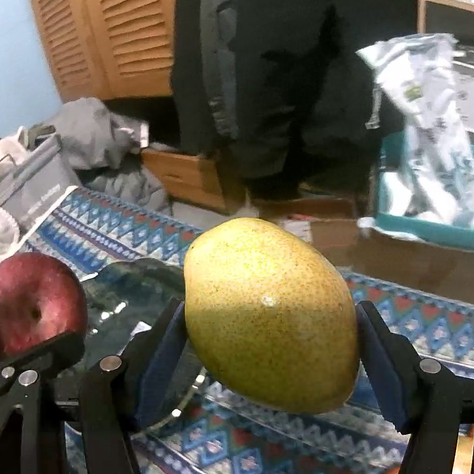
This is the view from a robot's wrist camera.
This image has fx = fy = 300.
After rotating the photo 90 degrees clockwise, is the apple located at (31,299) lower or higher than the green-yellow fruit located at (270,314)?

higher

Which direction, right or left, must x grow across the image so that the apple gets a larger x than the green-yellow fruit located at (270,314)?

left

